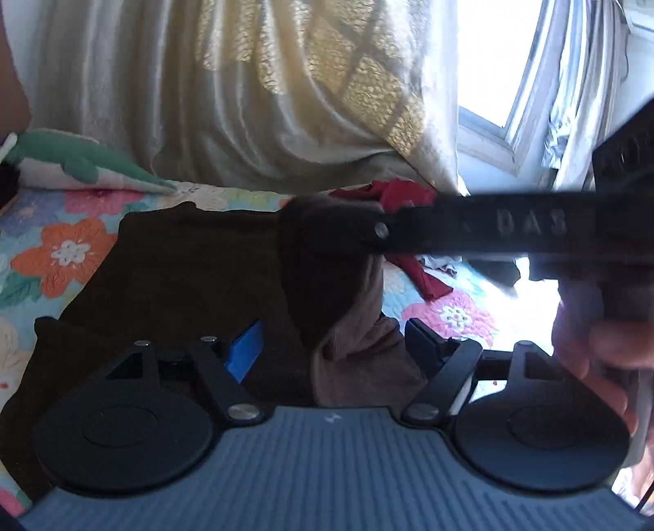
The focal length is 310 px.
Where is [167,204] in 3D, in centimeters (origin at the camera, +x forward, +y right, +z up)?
(48.3, -28.8, 8.9)

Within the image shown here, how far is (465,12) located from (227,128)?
1103mm

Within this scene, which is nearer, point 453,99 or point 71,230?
point 71,230

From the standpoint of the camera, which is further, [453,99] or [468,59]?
[468,59]

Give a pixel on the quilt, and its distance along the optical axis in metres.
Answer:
(531, 302), 0.568 metres

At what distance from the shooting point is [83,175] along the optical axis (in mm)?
371

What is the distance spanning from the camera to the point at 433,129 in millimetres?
661

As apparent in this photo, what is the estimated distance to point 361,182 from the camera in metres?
0.787

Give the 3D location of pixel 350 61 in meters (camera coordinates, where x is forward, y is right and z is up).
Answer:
(0.626, 0.046, 0.459)

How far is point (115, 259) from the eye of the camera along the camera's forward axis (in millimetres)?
311

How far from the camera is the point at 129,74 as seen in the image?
580mm

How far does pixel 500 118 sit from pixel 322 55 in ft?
3.288

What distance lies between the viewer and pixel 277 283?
1.331ft

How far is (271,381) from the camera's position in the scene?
272 mm

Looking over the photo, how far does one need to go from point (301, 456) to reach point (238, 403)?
0.072 ft

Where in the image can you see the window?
(486, 61)

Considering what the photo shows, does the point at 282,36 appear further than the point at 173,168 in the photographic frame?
No

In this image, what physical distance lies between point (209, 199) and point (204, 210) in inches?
3.35

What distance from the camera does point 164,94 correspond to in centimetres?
65.7
